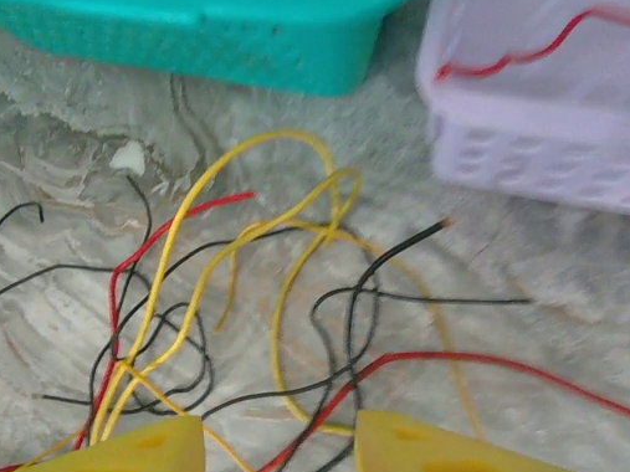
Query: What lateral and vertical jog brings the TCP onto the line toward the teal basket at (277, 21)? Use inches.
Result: 0.0 left, 2.9 up
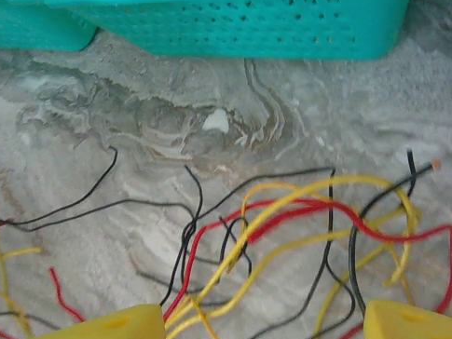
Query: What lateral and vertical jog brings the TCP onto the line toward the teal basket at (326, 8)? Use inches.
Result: 1.2 right, 2.9 up
